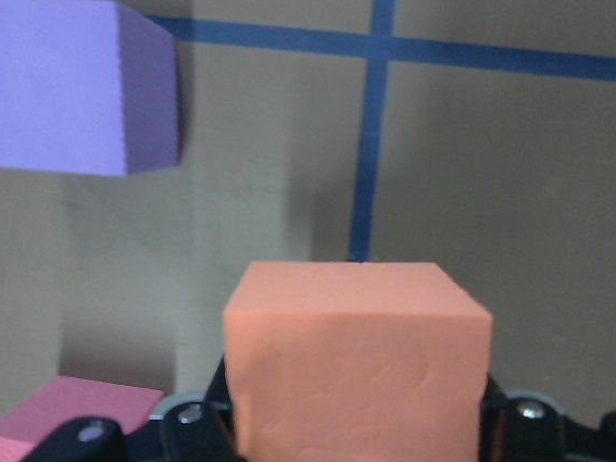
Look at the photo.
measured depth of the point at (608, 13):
21.8 centimetres.
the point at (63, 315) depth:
26.0 centimetres.
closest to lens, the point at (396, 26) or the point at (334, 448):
The point at (334, 448).
